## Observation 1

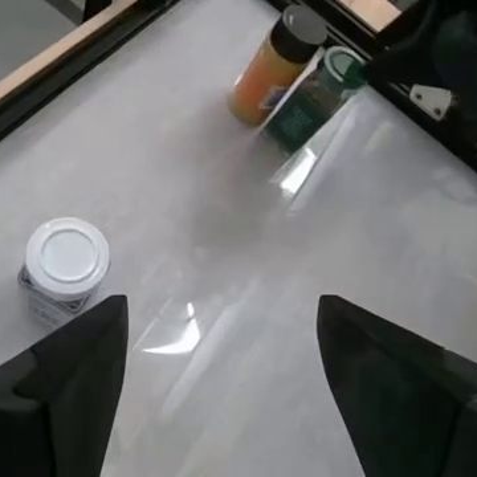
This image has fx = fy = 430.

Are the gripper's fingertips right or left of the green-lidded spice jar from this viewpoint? Left
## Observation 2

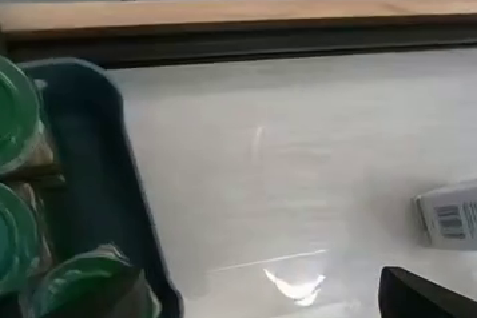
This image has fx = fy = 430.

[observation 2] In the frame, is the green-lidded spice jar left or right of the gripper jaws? Left
